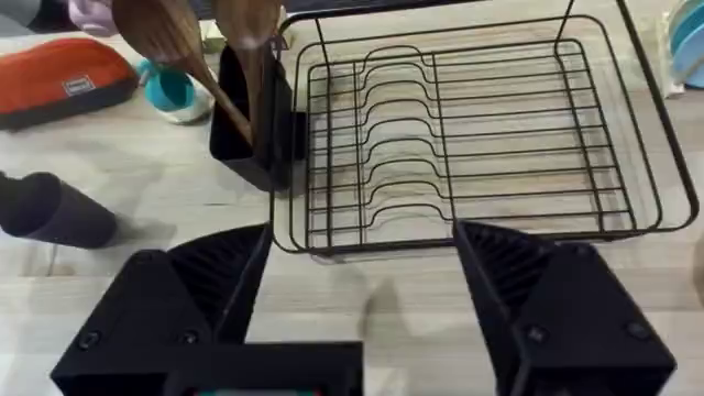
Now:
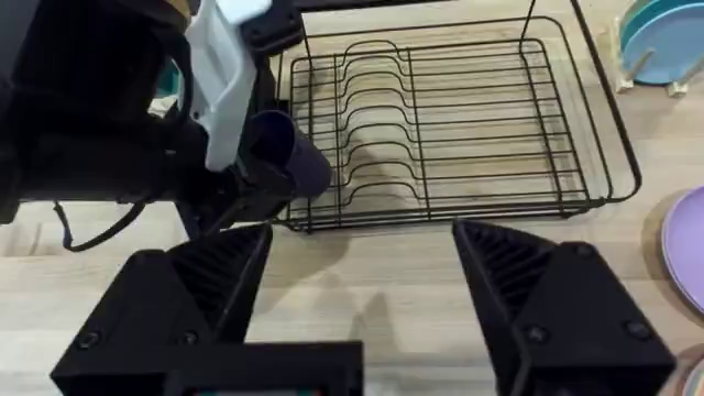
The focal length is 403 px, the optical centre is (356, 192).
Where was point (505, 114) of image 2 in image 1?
[539, 125]
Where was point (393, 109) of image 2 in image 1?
[417, 121]
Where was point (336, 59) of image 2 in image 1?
[355, 66]
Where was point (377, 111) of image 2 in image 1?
[401, 124]
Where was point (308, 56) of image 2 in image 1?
[326, 62]
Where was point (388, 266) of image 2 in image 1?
[413, 293]
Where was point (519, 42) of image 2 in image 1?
[555, 43]
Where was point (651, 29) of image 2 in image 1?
out of view
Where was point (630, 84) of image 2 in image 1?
[681, 88]
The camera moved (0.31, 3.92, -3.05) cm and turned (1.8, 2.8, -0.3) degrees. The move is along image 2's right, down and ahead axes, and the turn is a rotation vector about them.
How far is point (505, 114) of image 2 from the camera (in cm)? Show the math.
Same point in image 1: (539, 125)
Lens distortion: small
With the camera's turn undone = (539, 125) rotated by (-1.8, -2.8, 0.3) degrees = (515, 140)
Parallax in y = 140 - 114 = 26 px
Pixels from centre = 140 - 192 = -52 px
Depth = (focal length * move down - pixels from centre * move ahead) / parallax = (403 * 3.92 - (-52) * (-3.05)) / 26 = (1579.76 - 158.6) / 26 = 1421.16 / 26 = 54.7 cm
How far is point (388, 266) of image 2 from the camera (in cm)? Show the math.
Same point in image 1: (413, 293)
Lens distortion: small
With the camera's turn undone = (413, 293) rotated by (-1.8, -2.8, 0.3) degrees = (393, 306)
Parallax in y = 306 - 266 = 40 px
Pixels from centre = 306 - 192 = 114 px
Depth = (focal length * move down - pixels from centre * move ahead) / parallax = (403 * 3.92 - 114 * (-3.05)) / 40 = (1579.76 - (-347.7)) / 40 = 1927.46 / 40 = 48.2 cm
